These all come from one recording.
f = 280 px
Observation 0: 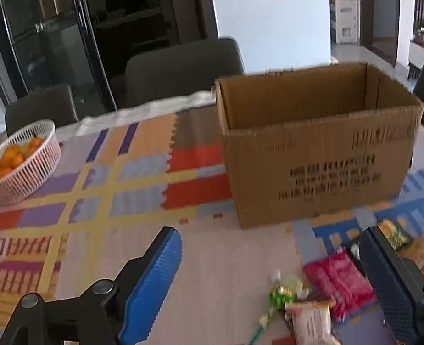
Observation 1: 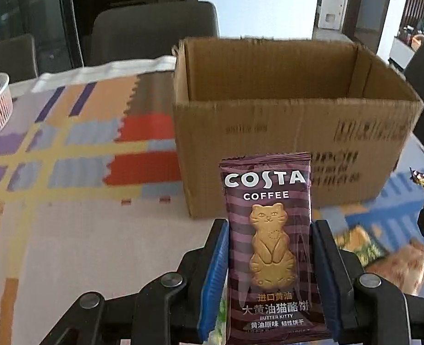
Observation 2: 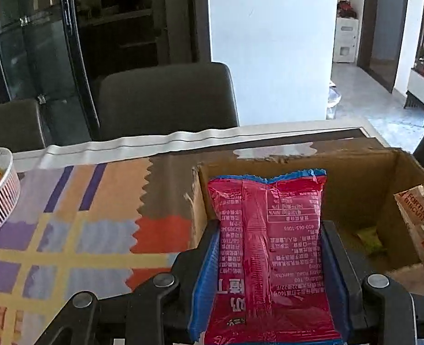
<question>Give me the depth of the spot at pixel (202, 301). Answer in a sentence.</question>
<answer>From the lens, the spot at pixel (202, 301) is about 7.8cm away.</answer>
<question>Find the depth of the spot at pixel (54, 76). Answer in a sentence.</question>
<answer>The spot at pixel (54, 76) appears at a camera distance of 142.8cm.</answer>
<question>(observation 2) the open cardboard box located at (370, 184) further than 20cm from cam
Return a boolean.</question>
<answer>true</answer>
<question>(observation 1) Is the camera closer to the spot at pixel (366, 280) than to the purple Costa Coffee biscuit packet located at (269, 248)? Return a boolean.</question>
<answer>true</answer>
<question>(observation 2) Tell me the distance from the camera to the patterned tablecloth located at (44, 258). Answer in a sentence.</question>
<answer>The camera sees the patterned tablecloth located at (44, 258) at a depth of 38.3cm.</answer>
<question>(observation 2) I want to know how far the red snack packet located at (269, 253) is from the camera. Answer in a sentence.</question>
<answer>From where the picture was taken, the red snack packet located at (269, 253) is about 10.6cm away.</answer>
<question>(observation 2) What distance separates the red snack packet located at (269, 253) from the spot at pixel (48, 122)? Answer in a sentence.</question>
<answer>A string stretched from the red snack packet located at (269, 253) to the spot at pixel (48, 122) would measure 191.3cm.</answer>
